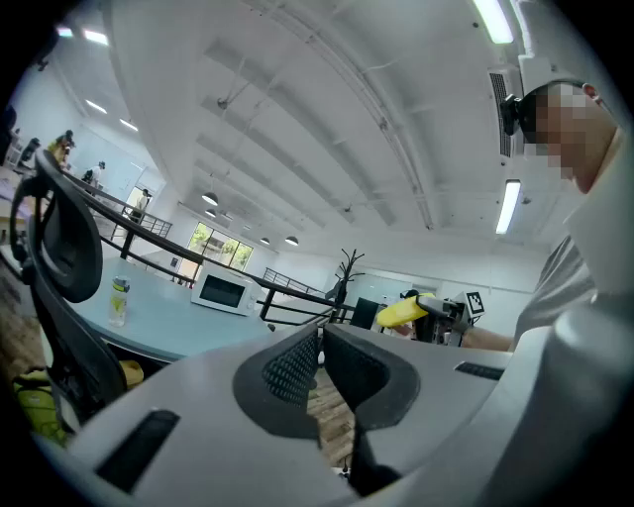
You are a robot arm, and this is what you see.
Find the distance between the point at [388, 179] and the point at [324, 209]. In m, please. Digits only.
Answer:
2.44
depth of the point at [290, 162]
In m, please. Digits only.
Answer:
3.56
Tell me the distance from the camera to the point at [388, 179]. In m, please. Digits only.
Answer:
2.88
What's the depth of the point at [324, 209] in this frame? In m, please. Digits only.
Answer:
4.93
